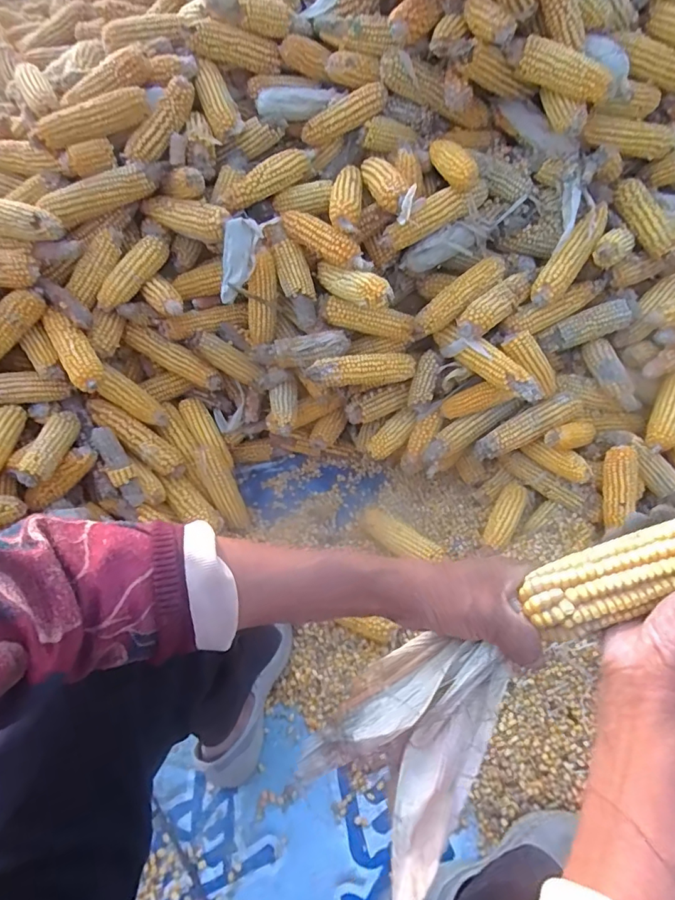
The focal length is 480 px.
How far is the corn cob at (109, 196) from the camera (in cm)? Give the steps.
Edge pixels: (50, 214), (164, 166)
True span ≈ 18.6 cm
Span in the image = √((164 − 50)² + (214 − 166)²) = 124 px
Depth = focal length × true span / span in the image = 480 × 18.6 / 124 = 72.0 cm
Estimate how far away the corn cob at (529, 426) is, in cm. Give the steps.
Edge pixels: (476, 454), (579, 399)
True span ≈ 18.7 cm
Span in the image = √((579 − 476)² + (454 − 399)²) = 117 px
Depth = focal length × true span / span in the image = 480 × 18.7 / 117 = 76.7 cm
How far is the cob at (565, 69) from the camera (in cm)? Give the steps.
Edge pixels: (521, 53), (609, 88)
True span ≈ 12.2 cm
Span in the image = √((609 − 521)² + (88 − 53)²) = 95 px
Depth = focal length × true span / span in the image = 480 × 12.2 / 95 = 61.6 cm
